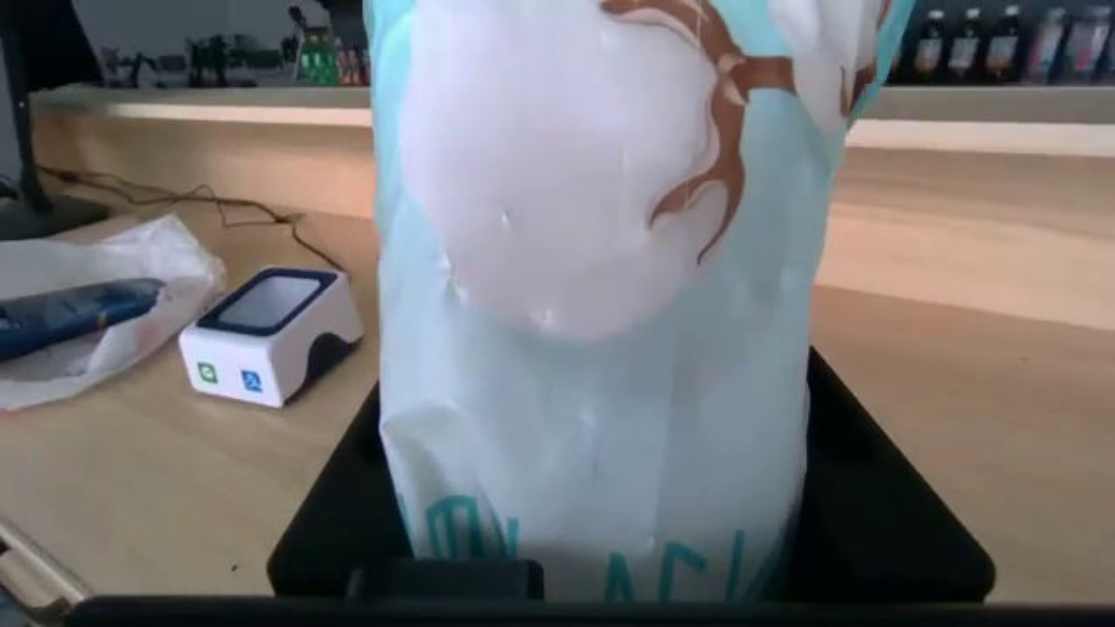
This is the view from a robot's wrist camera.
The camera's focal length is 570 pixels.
Could you tell me the width of the scanner?
9.6 cm
Please estimate the real-world length of the scanner, taking its longest visible dimension.
14.0 cm
Let me know the depth of the scanner.
40.8 cm
